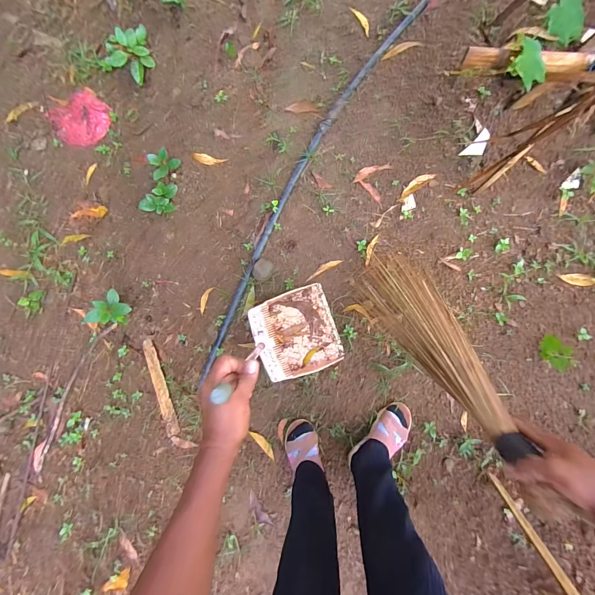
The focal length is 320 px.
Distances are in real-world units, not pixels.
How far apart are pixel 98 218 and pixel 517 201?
62.63 inches

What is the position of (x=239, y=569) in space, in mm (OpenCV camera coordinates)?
(-189, 891, 1048)

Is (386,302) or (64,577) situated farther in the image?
(64,577)

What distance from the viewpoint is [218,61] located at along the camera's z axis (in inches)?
46.91

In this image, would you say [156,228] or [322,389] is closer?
[322,389]

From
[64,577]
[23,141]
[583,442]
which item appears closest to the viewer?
[583,442]

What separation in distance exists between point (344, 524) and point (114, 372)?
101.5cm

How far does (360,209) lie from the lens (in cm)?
107.5

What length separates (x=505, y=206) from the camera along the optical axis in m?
1.040

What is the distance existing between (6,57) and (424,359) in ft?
6.820

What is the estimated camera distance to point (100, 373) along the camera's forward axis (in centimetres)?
127.8

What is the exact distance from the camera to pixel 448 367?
22.37 inches

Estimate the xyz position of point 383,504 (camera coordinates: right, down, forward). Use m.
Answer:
(0.191, 0.459, 0.710)

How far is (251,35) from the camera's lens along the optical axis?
1.210m

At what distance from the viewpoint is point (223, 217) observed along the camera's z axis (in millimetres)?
1155

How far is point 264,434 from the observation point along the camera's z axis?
1066 millimetres

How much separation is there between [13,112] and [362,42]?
4.911 ft

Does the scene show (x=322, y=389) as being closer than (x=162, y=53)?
Yes

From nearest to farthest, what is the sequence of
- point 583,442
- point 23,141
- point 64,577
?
point 583,442 → point 64,577 → point 23,141

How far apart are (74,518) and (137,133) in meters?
1.511

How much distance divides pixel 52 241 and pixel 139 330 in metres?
0.603

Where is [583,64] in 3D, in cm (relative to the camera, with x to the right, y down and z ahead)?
(49.2, -40.1, 55.1)

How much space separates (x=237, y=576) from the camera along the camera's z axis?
1.046 m
